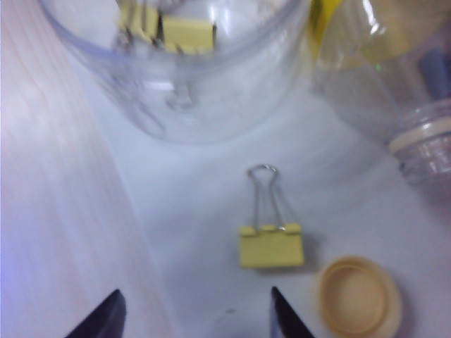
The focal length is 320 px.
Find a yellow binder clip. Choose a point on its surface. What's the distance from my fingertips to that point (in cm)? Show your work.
Where the fingertips would meet: at (199, 292), depth ~ 9.6 cm
Yellow binder clip: at (270, 246), depth ~ 13.2 cm
Ahead = object depth - fingertip depth = 13.2 - 9.6 = 3.6 cm
Right of the fingertips ~ 2.6 cm
Down from the fingertips ~ -0.5 cm
Straight-line distance = sqrt(ahead**2 + right**2 + down**2) = sqrt(3.6**2 + 2.6**2 + (-0.5)**2) = 4.5 cm
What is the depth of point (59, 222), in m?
0.210
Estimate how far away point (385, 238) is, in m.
0.140
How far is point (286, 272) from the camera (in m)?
0.138
